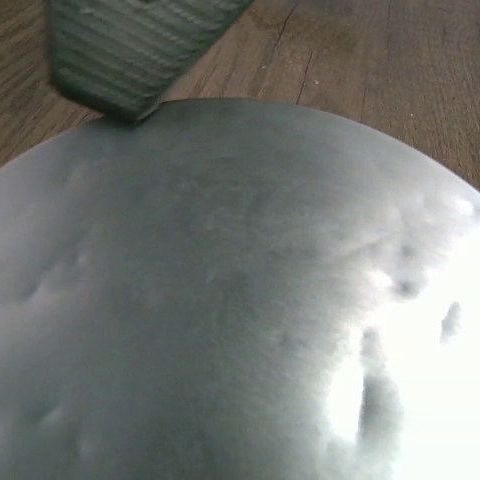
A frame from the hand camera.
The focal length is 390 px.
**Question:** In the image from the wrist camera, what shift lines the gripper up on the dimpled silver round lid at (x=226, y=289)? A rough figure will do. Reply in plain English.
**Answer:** For the TCP to aim directly at the dimpled silver round lid at (x=226, y=289), the required in-plane correction is 0 inches right and 2 inches up.

